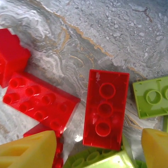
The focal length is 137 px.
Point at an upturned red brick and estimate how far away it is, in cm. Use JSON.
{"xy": [105, 108], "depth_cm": 11.3}
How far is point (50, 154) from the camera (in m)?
0.084
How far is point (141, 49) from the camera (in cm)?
12.6
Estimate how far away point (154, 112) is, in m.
0.119
